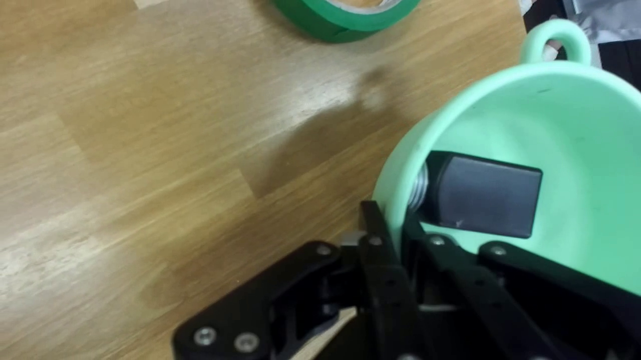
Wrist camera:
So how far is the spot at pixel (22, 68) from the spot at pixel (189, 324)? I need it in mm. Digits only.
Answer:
139
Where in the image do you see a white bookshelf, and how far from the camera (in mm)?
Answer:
not in frame
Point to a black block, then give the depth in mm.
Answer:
(488, 195), 167 mm
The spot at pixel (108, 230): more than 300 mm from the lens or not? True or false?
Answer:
false
